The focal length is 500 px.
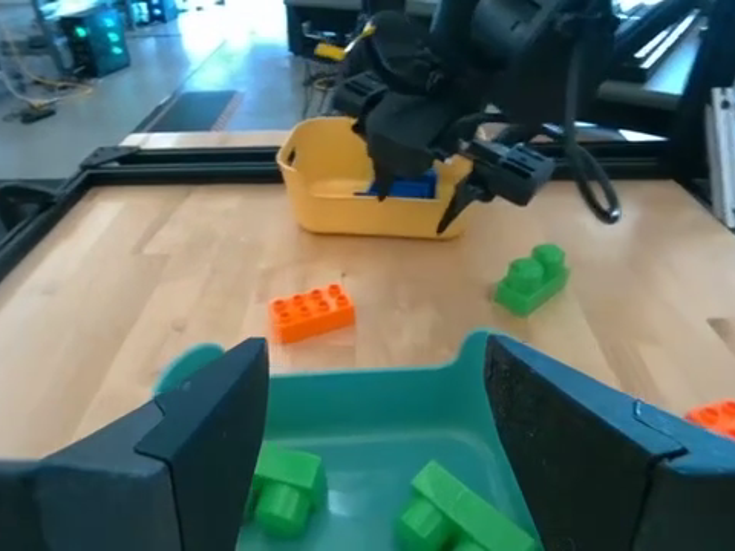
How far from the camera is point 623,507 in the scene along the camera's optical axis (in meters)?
0.065

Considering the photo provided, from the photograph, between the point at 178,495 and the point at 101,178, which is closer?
the point at 178,495

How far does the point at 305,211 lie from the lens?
1.635 ft

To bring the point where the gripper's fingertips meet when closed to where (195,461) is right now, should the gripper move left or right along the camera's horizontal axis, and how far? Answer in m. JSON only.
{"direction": "left", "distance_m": 0.025}

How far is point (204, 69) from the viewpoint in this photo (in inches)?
162.69

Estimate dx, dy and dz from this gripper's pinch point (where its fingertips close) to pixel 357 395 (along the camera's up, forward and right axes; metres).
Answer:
(-0.054, 0.198, -0.009)

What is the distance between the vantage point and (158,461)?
2.24 inches

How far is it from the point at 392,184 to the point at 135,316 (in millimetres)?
258

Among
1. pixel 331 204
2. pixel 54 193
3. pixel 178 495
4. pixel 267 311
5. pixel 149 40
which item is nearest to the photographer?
pixel 178 495

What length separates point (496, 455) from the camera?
0.304 metres

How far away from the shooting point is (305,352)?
1.254 feet

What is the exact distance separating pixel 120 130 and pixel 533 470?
350.3 centimetres

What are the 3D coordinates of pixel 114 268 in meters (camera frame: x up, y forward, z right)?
(0.007, 0.469, -0.250)

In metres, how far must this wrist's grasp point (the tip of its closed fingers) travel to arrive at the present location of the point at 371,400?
0.209

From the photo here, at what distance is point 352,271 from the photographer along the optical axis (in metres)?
0.468

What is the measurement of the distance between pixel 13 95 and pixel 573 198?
448.6 centimetres

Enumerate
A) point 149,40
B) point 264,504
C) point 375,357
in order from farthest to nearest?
point 149,40 → point 375,357 → point 264,504

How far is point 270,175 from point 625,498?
0.591 metres

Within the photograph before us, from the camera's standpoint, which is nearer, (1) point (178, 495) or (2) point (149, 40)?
(1) point (178, 495)

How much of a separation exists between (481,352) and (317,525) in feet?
0.443

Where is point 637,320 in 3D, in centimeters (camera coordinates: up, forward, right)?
(-3.6, 41.3, 21.6)

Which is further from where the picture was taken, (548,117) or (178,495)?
(548,117)

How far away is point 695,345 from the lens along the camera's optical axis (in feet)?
1.283

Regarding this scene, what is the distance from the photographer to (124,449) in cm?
5.9

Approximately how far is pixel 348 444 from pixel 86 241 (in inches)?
14.91

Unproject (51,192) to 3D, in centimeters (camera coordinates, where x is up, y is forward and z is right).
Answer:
(9.6, 54.2, -36.4)

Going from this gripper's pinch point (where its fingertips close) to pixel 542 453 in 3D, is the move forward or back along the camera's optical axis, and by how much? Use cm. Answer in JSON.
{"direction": "back", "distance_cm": 2.6}
